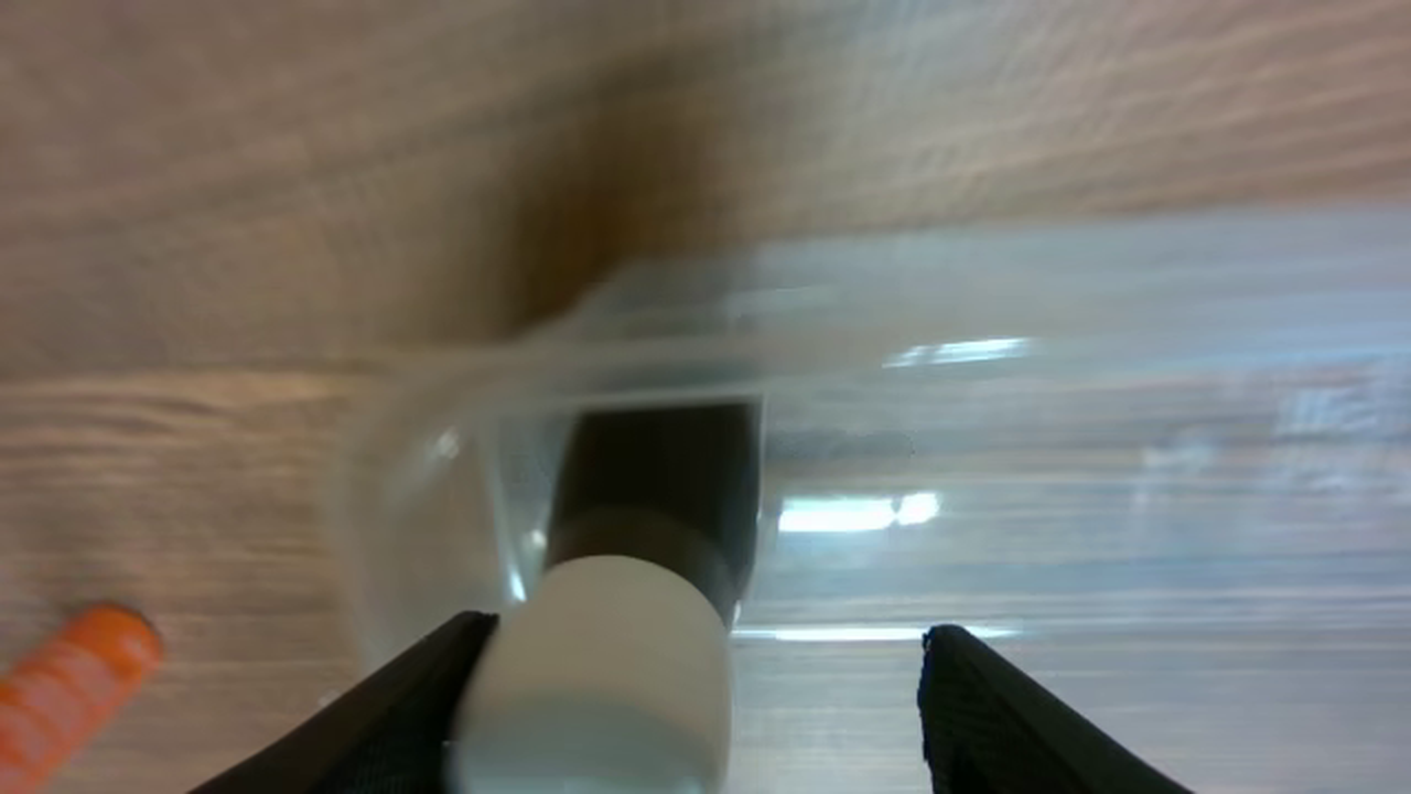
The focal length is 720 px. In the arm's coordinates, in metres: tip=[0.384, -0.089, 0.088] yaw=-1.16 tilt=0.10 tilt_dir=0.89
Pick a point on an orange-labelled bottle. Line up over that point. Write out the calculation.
Orange-labelled bottle: pixel (76, 680)
Going straight down, the gripper lands at: (701, 652)
Gap right in the image ≈ -0.177 m
Gap up in the image ≈ -0.078 m
Image right, in the arm's axes = (cos(yaw), sin(yaw)) = (cos(-1.16), sin(-1.16)) = (0.399, -0.917)
Image up, in the arm's axes = (-sin(yaw), cos(yaw)) = (0.917, 0.399)
Move = gap right * image right + gap up * image up = -0.177 * (0.399, -0.917) + (-0.078) * (0.917, 0.399) = (-0.142, 0.131) m
Goal = tip + move = (0.384, -0.089) + (-0.142, 0.131) = (0.242, 0.042) m
Length of the move = sqrt((-0.142)^2 + 0.131^2) = 0.193 m
Lined up already (within 0.02 m)? 0.193 >= 0.02, so no
